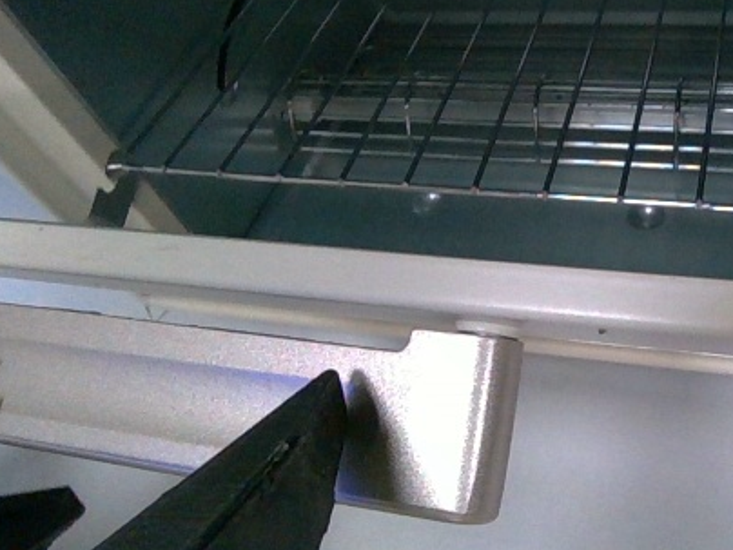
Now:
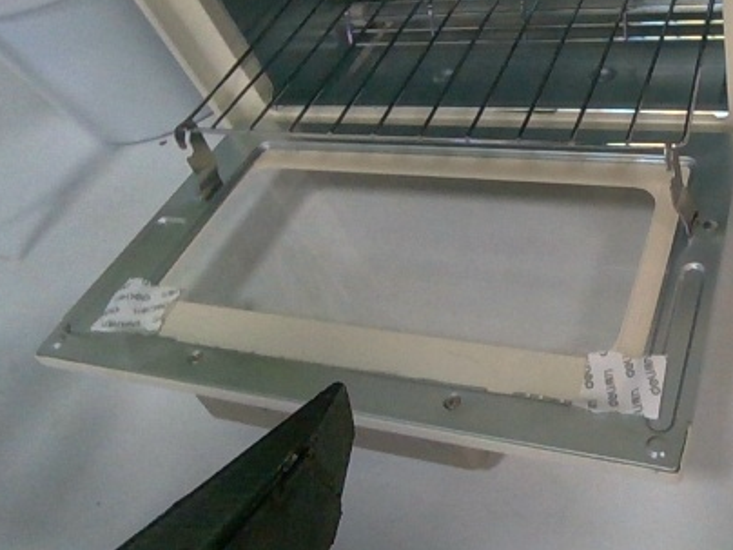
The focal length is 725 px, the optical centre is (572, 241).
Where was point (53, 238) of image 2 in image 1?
out of view
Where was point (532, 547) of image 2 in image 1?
out of view
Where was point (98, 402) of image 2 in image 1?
out of view
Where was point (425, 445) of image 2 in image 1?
out of view
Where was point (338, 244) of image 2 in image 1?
hidden
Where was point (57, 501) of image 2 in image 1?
out of view
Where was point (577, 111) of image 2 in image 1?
hidden
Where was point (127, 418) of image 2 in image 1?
out of view
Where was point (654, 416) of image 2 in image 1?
out of view
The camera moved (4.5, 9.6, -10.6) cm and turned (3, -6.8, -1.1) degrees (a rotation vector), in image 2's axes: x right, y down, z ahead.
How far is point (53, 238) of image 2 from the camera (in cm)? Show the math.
In image 1: out of view, so can't triangulate
Estimated depth: about 44.6 cm
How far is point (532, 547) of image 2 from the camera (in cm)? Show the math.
In image 1: out of view, so can't triangulate
Estimated depth: about 25.6 cm
